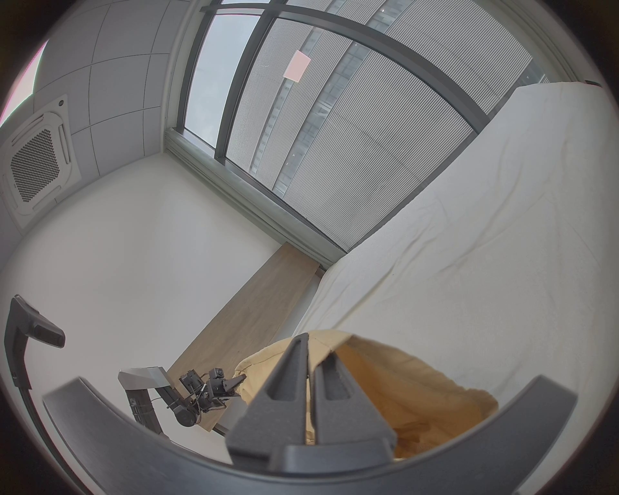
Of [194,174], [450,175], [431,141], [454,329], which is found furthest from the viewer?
[194,174]

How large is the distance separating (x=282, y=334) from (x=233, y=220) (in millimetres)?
1109

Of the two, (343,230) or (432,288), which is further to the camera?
(343,230)

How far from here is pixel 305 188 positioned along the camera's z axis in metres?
1.370

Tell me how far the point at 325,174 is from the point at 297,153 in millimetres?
285

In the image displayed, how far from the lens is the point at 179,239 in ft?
3.758

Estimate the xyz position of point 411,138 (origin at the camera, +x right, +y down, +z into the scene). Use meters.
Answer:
(0.640, -0.686, 0.824)

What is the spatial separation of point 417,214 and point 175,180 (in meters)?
2.146

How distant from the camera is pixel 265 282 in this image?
124.1 centimetres

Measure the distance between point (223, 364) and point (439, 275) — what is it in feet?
3.698

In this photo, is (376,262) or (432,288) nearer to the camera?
(432,288)

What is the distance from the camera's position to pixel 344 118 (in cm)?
93.1

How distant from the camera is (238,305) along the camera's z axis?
105.0cm

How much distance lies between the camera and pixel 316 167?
122.2cm

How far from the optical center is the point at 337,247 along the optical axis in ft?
4.588

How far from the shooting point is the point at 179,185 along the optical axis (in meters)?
1.411

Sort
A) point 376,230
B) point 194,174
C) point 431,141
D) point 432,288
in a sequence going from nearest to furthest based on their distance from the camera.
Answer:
point 432,288 < point 431,141 < point 376,230 < point 194,174

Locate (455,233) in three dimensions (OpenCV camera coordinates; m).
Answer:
(0.434, -0.043, 0.397)

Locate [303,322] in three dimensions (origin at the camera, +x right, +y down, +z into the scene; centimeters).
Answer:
(-3.9, 49.6, 106.2)

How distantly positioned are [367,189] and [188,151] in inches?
70.90

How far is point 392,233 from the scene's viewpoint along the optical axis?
2.733ft

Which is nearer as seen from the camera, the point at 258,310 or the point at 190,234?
the point at 258,310

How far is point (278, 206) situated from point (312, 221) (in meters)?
0.340
